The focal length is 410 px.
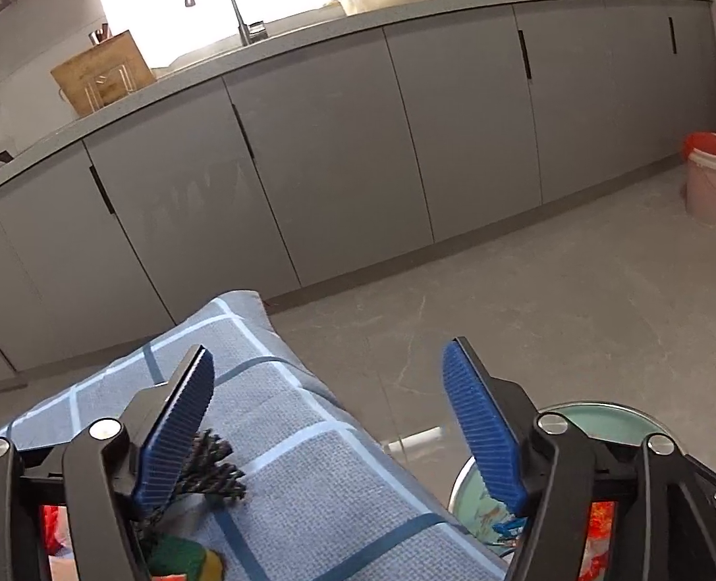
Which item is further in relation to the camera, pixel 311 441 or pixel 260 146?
pixel 260 146

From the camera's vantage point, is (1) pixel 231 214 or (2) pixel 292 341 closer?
(1) pixel 231 214

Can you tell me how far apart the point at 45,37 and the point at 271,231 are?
51.01 inches

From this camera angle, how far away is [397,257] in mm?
1239

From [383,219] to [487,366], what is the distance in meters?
0.507

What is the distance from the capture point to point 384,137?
1.021 metres

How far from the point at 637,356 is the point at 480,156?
703 millimetres

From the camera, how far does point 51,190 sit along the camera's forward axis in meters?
0.887

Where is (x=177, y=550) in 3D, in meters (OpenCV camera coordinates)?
(-0.100, 0.157, 0.186)

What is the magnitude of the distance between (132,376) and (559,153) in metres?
1.292

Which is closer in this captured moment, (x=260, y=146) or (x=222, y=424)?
(x=222, y=424)

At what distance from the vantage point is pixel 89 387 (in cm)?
36.2

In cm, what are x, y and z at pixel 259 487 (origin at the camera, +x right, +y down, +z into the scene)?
(-6.3, 13.5, 24.8)

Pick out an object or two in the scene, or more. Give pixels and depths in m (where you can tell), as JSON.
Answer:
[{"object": "rope", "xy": [211, 464]}, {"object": "sponge", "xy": [192, 569], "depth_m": 0.175}]

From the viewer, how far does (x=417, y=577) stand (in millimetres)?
175

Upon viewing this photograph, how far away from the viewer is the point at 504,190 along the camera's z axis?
1182 millimetres

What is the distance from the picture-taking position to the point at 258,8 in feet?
3.959

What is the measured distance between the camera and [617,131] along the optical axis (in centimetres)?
115.0
